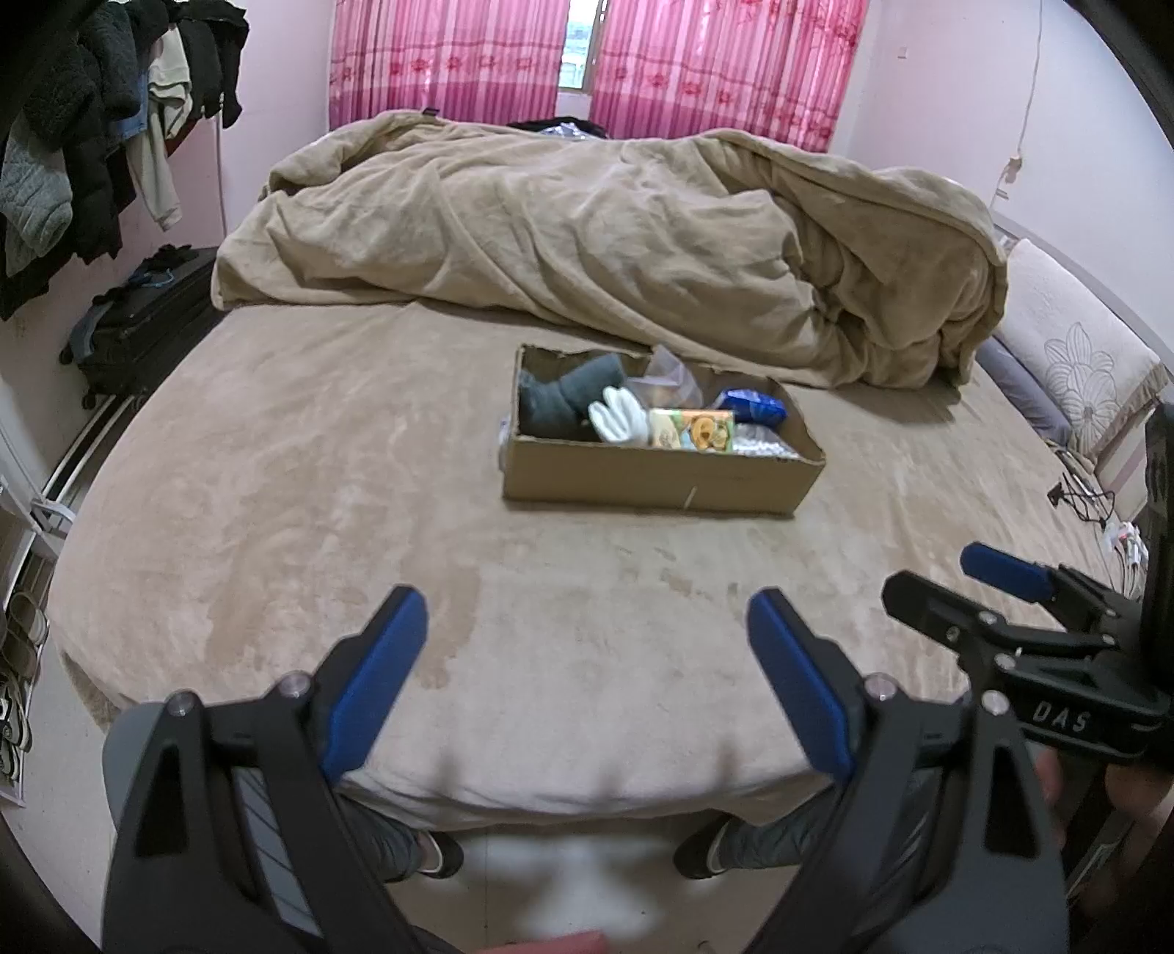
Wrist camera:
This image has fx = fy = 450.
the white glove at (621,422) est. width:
4.1 centimeters.
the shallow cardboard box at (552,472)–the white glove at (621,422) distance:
6.0 centimeters.
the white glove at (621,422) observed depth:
30.9 centimeters.
